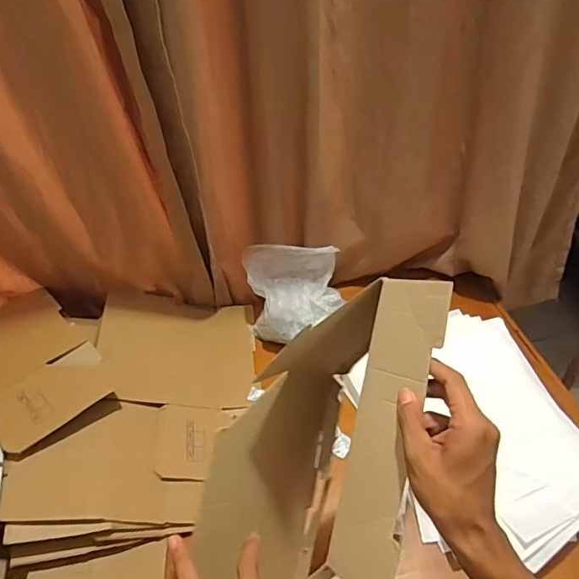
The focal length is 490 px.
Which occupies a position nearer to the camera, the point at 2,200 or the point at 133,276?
the point at 2,200

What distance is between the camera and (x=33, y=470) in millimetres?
740

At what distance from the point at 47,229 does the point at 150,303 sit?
0.260 m

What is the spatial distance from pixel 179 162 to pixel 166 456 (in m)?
0.482

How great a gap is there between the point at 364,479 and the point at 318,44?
1.974ft

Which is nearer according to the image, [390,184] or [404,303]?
[404,303]

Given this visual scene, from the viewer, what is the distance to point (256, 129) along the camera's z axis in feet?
2.691

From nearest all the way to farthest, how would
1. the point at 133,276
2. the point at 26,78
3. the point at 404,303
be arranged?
the point at 404,303
the point at 26,78
the point at 133,276

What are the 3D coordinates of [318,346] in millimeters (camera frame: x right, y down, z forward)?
(29, 59, 503)

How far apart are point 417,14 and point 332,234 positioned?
442 millimetres

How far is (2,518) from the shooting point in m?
0.683

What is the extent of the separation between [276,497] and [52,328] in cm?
61.2

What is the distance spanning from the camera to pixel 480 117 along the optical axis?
0.824 meters

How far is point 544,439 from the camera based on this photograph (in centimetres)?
83.9

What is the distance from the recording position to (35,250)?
0.947 m

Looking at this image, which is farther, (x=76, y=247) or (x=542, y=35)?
(x=76, y=247)

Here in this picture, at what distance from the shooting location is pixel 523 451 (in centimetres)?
84.9

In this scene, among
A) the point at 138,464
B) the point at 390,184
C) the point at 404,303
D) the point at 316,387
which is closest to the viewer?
the point at 404,303

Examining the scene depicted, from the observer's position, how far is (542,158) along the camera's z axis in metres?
0.906

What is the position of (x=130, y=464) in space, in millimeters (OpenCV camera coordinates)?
(-256, 282, 793)

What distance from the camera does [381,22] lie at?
73.4 cm

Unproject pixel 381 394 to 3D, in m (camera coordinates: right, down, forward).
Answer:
(0.085, 0.098, 0.456)

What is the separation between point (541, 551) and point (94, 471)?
2.178 ft
